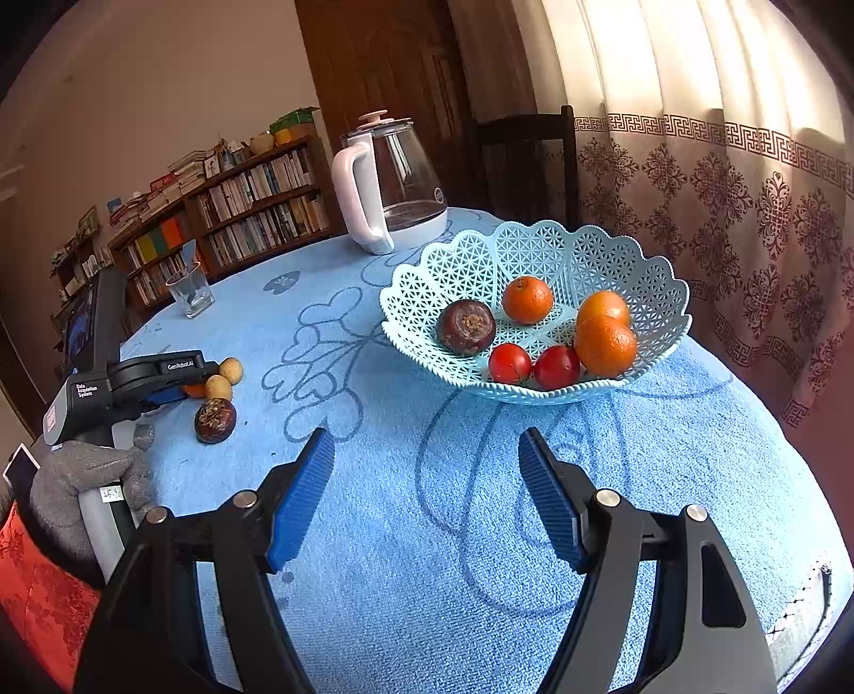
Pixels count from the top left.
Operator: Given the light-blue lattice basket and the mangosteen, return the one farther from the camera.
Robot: light-blue lattice basket
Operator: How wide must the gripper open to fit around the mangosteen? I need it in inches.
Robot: 1.7
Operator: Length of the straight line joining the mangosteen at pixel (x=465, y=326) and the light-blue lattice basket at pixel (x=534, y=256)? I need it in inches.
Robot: 4.8
